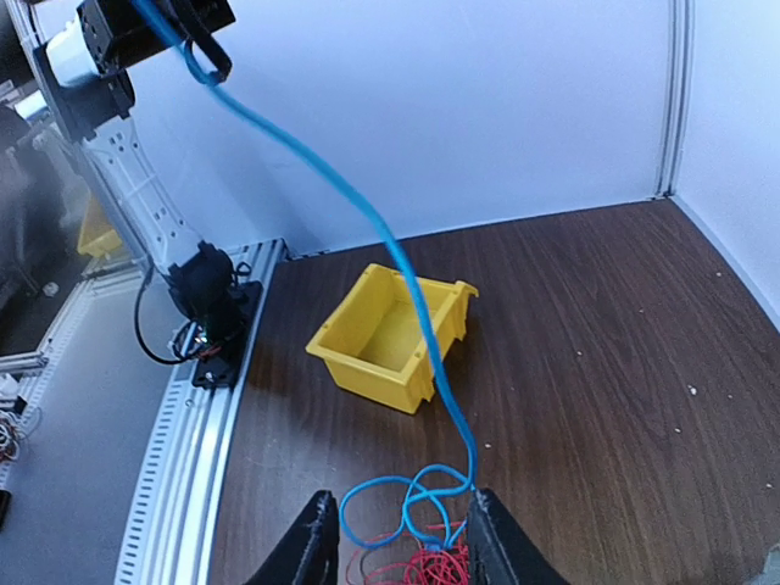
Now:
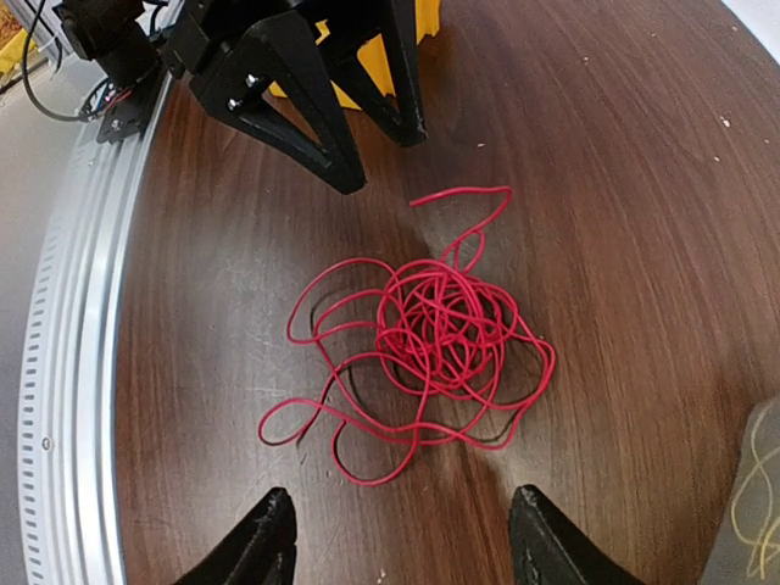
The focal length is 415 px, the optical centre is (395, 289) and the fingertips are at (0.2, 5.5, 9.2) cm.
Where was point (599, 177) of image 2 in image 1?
[573, 467]
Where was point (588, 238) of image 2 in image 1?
[557, 515]
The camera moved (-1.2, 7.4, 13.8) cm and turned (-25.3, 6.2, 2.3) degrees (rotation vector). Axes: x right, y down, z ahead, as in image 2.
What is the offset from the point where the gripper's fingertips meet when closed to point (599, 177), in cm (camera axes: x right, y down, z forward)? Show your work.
Same point in image 1: (573, 467)
Lens distortion: too large to triangulate
Depth ≈ 25.8 cm
Right of the camera ≈ 14.2 cm
Down from the camera ≈ -7.9 cm
Offset = (right, down, depth) - fingertips = (14.2, -7.9, 25.8) - (0.2, 5.5, 9.2) = (14.0, -13.4, 16.6) cm
Is that point where the fingertips would close? no
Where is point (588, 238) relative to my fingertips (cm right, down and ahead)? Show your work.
Same point in image 1: (557, 515)
Lens distortion: too large to triangulate
Depth ≈ 24.3 cm
Right of the camera ≈ 12.2 cm
Down from the camera ≈ -3.3 cm
Offset = (right, down, depth) - fingertips = (12.2, -3.3, 24.3) - (0.2, 5.5, 9.2) = (12.0, -8.8, 15.1) cm
Is that point where the fingertips would close? no
